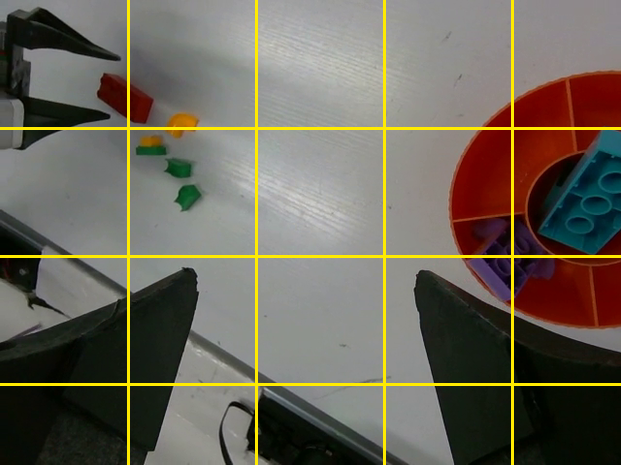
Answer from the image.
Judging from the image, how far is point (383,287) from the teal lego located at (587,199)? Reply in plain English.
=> About 208 mm apart.
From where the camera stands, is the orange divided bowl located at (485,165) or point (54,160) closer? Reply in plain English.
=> The nearer one is the orange divided bowl located at (485,165).
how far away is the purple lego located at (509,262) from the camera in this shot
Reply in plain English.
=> It's 238 mm away.
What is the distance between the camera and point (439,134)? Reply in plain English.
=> I'd estimate 329 mm.
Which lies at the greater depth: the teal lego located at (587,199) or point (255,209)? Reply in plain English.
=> Point (255,209), by depth.
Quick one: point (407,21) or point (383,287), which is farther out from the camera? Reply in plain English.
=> Point (383,287) is further.
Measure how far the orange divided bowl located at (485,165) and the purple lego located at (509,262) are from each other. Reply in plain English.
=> It comes to 68 mm.
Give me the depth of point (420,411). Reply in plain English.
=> Point (420,411) sits about 386 mm away.
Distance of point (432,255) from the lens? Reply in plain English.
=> Estimated at 351 mm.
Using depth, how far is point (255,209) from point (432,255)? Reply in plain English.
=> That's roughly 190 mm.
